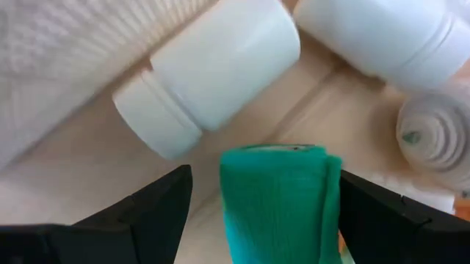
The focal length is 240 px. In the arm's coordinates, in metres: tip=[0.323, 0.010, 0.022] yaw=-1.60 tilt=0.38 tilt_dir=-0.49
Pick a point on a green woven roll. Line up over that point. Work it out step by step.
Green woven roll: pixel (283, 202)
Going straight down, the gripper lands at: (259, 176)
Error right in the picture ≈ 0.003 m
Error up in the picture ≈ -0.005 m
Picture right, in the arm's axes = (cos(yaw), sin(yaw)) = (cos(-1.60), sin(-1.60)) = (-0.029, -1.000)
Picture up, in the arm's axes = (-sin(yaw), cos(yaw)) = (1.000, -0.029)
Move = error right · picture right + error up · picture up = 0.003 · (-0.029, -1.000) + (-0.005) · (1.000, -0.029) = (-0.005, -0.003) m
Goal = tip + move = (0.323, 0.010) + (-0.005, -0.003) = (0.318, 0.007) m
Length of the move = √((-0.005)² + (-0.003)²) = 0.006 m
Lined up before the move (within 0.02 m)? 0.006 < 0.02, so yes
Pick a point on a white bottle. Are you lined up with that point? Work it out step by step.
White bottle: pixel (214, 73)
Going straight down, the gripper lands at: (259, 176)
Error right in the picture ≈ -0.021 m
Error up in the picture ≈ 0.042 m
Picture right, in the arm's axes = (cos(yaw), sin(yaw)) = (cos(-1.60), sin(-1.60)) = (-0.029, -1.000)
Picture up, in the arm's axes = (-sin(yaw), cos(yaw)) = (1.000, -0.029)
Move = error right · picture right + error up · picture up = -0.021 · (-0.029, -1.000) + 0.042 · (1.000, -0.029) = (0.043, 0.020) m
Goal = tip + move = (0.323, 0.010) + (0.043, 0.020) = (0.366, 0.030) m
Length of the move = √(0.043² + 0.020²) = 0.047 m
Lined up (within 0.02 m)? 0.047 ≥ 0.02, so no
